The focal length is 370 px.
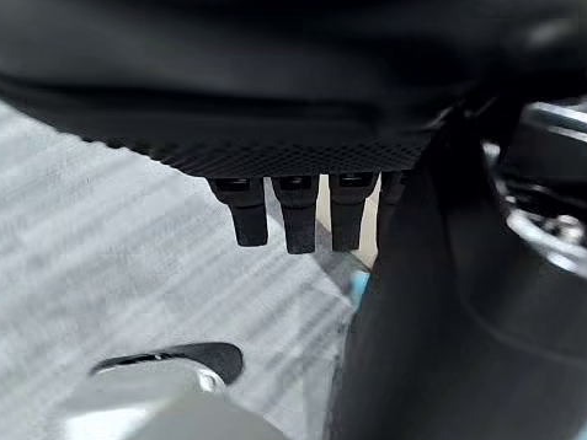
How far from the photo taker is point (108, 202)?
62.8 cm

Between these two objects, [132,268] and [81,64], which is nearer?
[81,64]

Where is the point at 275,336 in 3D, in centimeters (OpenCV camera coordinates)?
(-2.9, 18.7, 61.1)

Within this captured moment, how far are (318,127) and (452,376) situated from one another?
5.1 cm

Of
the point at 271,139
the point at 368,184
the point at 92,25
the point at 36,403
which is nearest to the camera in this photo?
the point at 92,25

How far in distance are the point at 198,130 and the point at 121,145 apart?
1.8 cm

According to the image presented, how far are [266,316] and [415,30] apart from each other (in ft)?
1.97

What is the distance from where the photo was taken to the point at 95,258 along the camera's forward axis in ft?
1.98

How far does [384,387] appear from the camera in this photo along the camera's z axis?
78 mm

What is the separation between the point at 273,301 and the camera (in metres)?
0.62

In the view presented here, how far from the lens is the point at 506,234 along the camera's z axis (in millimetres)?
53

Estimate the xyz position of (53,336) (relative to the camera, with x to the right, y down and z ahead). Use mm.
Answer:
(-341, 165, 565)

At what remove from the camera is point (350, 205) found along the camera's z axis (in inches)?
5.58

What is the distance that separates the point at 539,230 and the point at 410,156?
3.5cm

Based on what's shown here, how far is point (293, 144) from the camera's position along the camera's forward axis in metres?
0.08

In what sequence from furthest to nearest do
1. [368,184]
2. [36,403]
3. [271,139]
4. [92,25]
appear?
1. [36,403]
2. [368,184]
3. [271,139]
4. [92,25]

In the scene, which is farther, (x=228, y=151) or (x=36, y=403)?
(x=36, y=403)

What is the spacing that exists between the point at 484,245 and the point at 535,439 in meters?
0.04

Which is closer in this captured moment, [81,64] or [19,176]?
[81,64]

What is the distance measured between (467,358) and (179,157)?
0.227 ft

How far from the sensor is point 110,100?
0.06 meters

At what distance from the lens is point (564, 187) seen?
0.05 m

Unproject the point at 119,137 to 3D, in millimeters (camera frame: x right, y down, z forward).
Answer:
(-32, -16, 72)
